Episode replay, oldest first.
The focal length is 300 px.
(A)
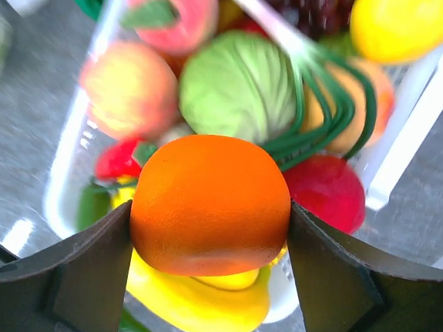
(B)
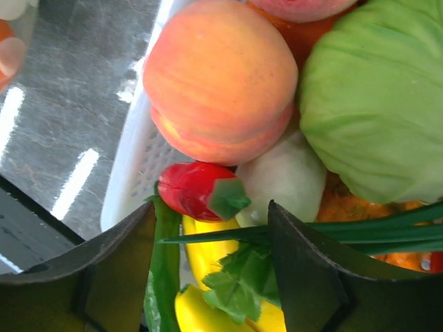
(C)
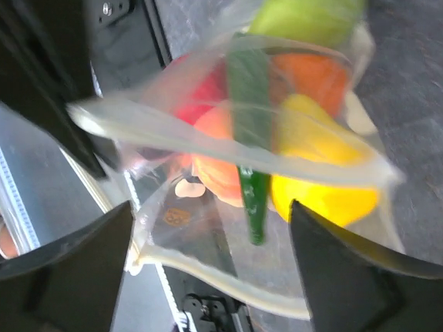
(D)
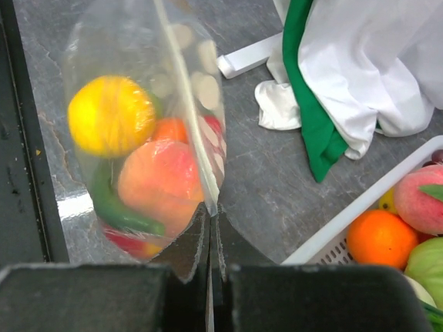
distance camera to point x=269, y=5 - 21.6 inches
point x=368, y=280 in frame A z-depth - 2.7 inches
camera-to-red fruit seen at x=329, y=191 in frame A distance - 8.6 inches
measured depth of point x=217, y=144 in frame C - 3.7 inches
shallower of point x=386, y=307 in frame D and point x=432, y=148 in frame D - Point x=386, y=307 in frame D
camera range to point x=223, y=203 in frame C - 15.4 inches
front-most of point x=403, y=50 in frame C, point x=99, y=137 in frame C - Point x=99, y=137 in frame C
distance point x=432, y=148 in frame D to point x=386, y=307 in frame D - 16.5 inches
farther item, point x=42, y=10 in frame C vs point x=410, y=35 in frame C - Point x=410, y=35 in frame C
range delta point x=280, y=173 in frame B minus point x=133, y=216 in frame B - 1.6 inches
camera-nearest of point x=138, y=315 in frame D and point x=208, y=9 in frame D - Point x=138, y=315 in frame D
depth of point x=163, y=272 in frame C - 19.2 inches
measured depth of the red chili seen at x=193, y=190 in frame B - 5.9 inches
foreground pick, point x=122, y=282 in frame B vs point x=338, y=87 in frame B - Point x=122, y=282 in frame B
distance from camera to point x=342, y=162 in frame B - 5.4 inches
